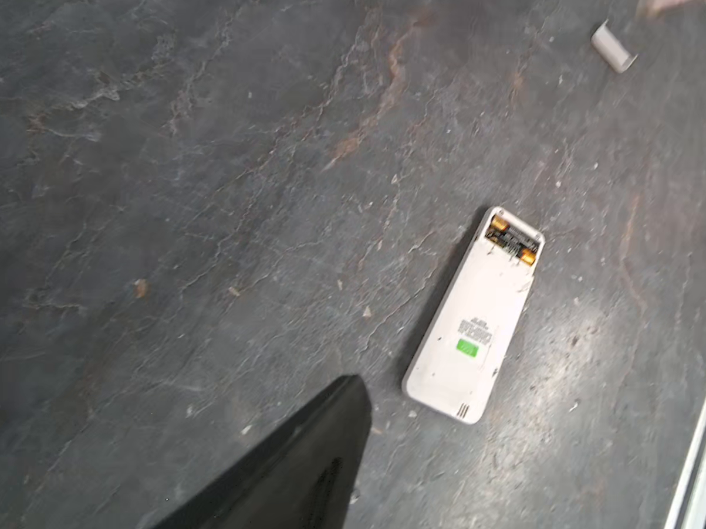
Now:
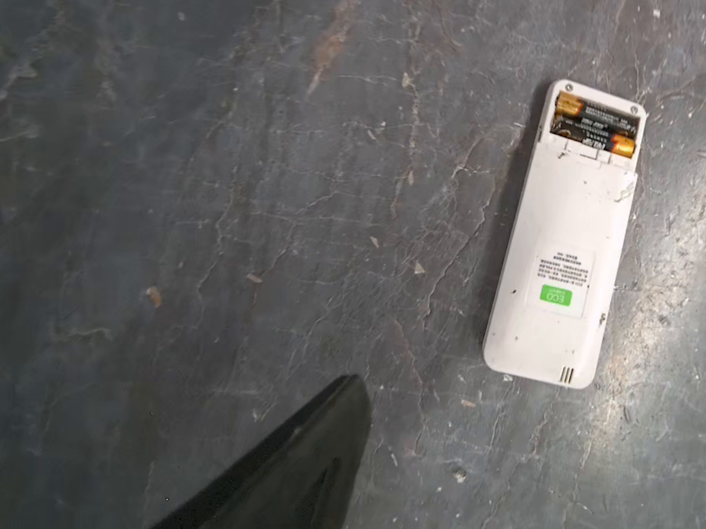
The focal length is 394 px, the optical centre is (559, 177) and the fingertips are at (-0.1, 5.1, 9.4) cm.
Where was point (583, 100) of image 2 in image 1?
[508, 222]
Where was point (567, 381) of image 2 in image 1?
[462, 416]
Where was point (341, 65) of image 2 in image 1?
[353, 158]
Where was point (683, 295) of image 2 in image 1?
[548, 373]
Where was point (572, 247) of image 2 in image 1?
[484, 316]
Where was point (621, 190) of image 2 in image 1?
[522, 285]
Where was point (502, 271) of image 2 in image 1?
[431, 325]
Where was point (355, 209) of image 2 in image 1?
[332, 257]
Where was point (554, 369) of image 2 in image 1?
[455, 403]
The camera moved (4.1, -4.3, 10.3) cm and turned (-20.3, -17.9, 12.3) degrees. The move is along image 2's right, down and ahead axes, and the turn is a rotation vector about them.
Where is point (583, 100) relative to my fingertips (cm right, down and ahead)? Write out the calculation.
Same point in image 1: (508, 222)
Lens distortion: small
Without the rotation = (508, 222) rotated by (20.3, 17.9, -12.3) degrees = (628, 77)
Shift in x = 628 - 583 = 45 px
Pixels from centre = 628 - 559 = 69 px
Depth = (focal length · move right - pixels from centre · move ahead) / shift = (394 · 4.1 - 69 · 10.3) / 45 = (1615.4 - 710.7) / 45 = 904.7 / 45 = 20.1 cm
Right of the camera ≈ 1.2 cm
Down from the camera ≈ -3.7 cm
Offset = (right, down, depth) - fingertips = (1.2, -3.7, 20.1) - (-0.1, 5.1, 9.4) = (1.3, -8.8, 10.7) cm
If I closed now, would that point be between the fingertips? no
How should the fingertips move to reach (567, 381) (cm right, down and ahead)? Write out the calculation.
Same point in image 1: (462, 416)
Lens distortion: small
Without the rotation = (462, 416) rotated by (20.3, 17.9, -12.3) degrees = (624, 252)
Shift in y = 252 - 381 = -129 px
Pixels from centre = 252 - 177 = 75 px
Depth = (focal length · move down - pixels from centre · move ahead) / shift = (394 · (-4.3) - 75 · 10.3) / (-129) = (-1694.2 - 772.5) / (-129) = -2466.7 / (-129) = 19.1 cm
Right of the camera ≈ 0.4 cm
Down from the camera ≈ 9.2 cm
Offset = (right, down, depth) - fingertips = (0.4, 9.2, 19.1) - (-0.1, 5.1, 9.4) = (0.5, 4.1, 9.7) cm
If I closed now, would that point be between the fingertips? no
